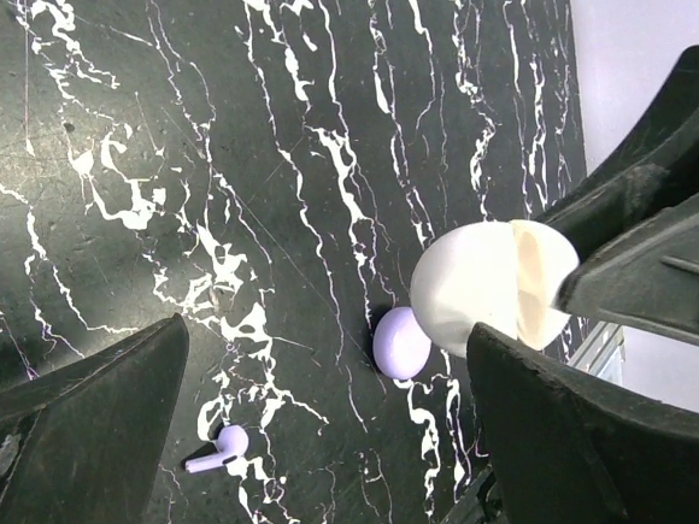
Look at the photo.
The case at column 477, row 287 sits 5.4 inches from the camera.
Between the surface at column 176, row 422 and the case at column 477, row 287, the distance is 6.4 inches.
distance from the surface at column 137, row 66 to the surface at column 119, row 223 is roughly 2.7 inches
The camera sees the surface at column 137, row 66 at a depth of 8.1 inches.
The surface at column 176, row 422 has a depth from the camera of 8.8 inches.
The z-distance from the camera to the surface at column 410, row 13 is 13.2 inches.
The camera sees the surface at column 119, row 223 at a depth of 7.9 inches.
